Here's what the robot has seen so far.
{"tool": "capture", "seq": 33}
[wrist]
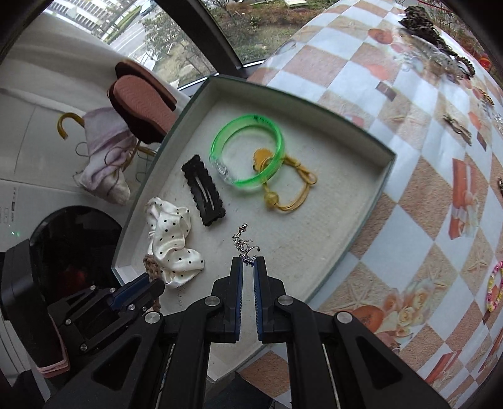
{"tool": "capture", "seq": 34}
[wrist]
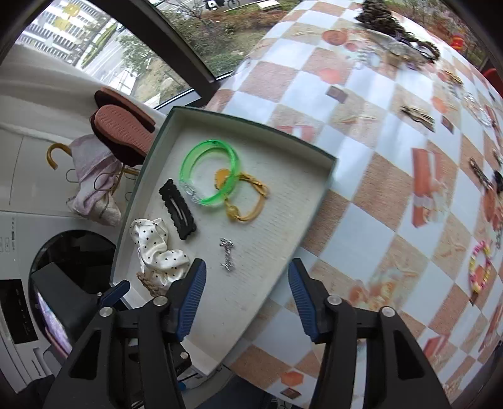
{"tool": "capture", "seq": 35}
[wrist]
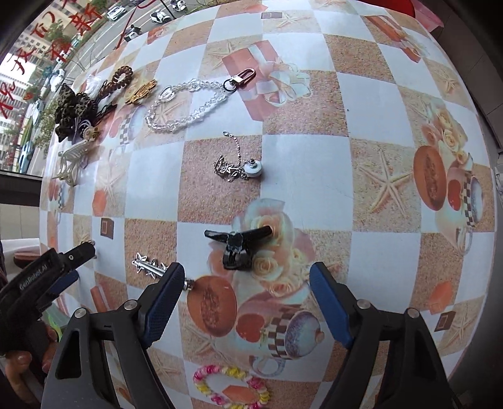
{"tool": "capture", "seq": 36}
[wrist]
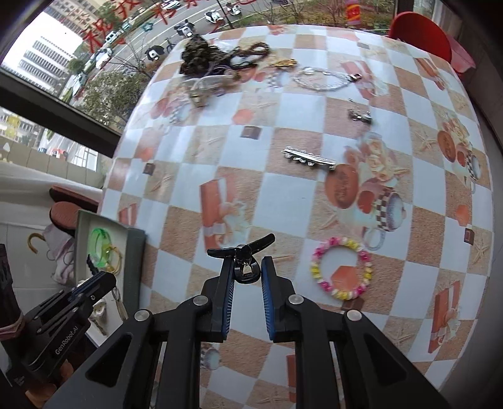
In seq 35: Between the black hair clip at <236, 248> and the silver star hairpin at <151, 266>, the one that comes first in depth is the black hair clip.
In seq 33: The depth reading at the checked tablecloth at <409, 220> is 13.8 cm.
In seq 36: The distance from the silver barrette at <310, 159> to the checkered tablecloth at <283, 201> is 5.9 cm.
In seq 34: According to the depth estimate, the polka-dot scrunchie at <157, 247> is 20.4 cm from the camera.
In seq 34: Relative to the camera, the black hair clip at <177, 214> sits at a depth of 22.7 cm.
